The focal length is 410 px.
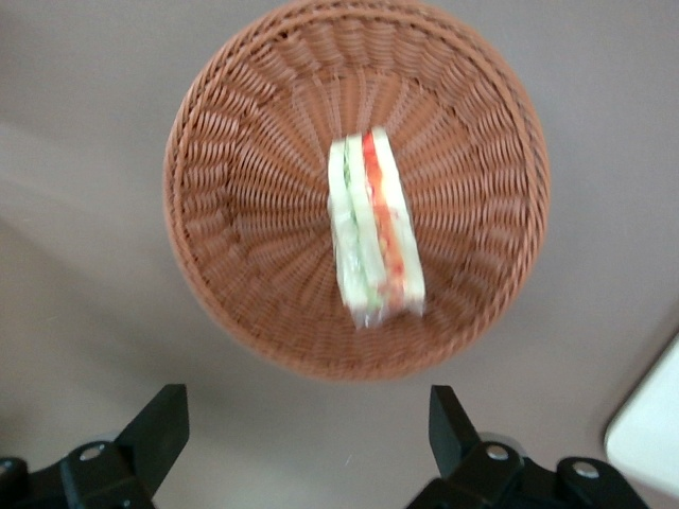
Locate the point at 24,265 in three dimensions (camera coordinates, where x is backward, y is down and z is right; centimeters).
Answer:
(-41.2, 0.6, -32.0)

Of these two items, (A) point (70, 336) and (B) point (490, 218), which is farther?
(A) point (70, 336)

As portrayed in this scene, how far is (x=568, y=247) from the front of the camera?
0.35 meters

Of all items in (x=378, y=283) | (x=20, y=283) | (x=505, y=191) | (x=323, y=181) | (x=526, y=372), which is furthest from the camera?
(x=20, y=283)

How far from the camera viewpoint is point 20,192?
391 mm

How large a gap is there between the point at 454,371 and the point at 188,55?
1.216ft

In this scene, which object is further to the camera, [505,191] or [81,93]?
[81,93]

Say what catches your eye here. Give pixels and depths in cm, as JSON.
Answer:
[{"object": "sandwich", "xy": [373, 228], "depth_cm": 27.0}, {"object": "round reddish-brown wicker basket", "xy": [228, 191], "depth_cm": 36.3}, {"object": "cream rectangular tray", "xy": [649, 431], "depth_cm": 38.5}]

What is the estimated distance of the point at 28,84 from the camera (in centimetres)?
36.2

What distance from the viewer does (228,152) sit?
34.9 cm

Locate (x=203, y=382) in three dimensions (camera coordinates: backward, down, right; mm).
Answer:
(-428, 128, -145)

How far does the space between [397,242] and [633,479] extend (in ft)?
1.22

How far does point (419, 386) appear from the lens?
1.328 feet

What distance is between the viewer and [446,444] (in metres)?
0.12

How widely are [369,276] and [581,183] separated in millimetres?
216

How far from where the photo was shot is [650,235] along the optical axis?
34.5 centimetres

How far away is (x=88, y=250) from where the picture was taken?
401mm

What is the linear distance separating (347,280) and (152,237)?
9.07 inches
